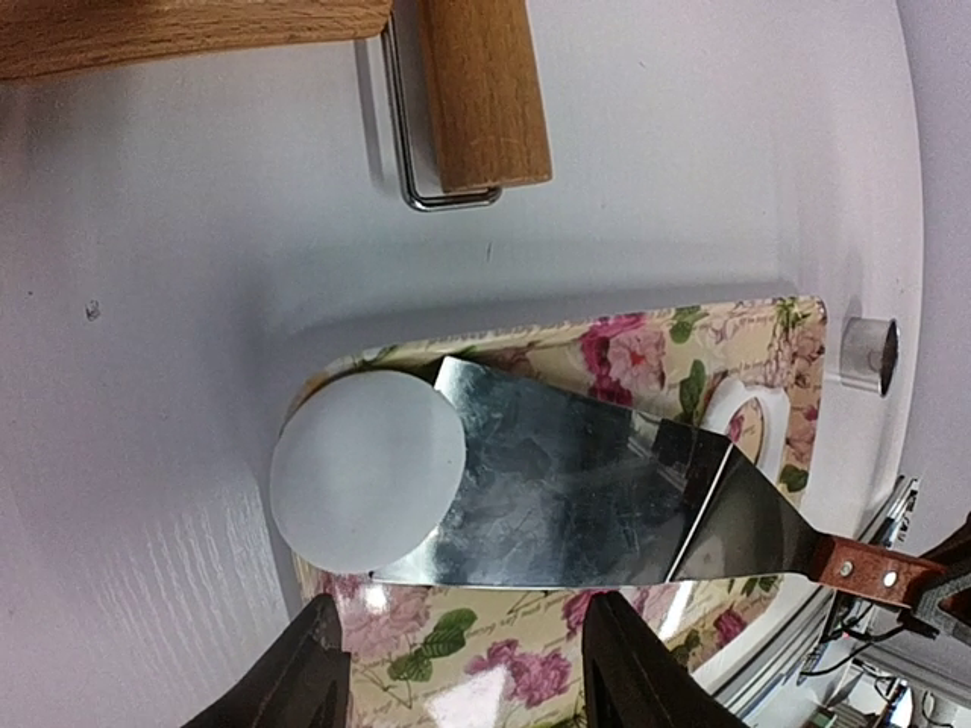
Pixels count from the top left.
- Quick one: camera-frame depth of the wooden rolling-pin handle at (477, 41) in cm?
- About 11 centimeters.
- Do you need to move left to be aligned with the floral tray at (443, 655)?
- Yes.
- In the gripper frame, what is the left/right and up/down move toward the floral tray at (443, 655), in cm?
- Left 1 centimeter; down 8 centimeters.
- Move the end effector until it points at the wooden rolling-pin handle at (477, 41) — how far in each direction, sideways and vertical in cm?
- Right 0 centimeters; up 11 centimeters.
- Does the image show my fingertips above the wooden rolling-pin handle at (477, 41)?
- No.
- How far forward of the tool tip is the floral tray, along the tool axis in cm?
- About 4 centimeters.
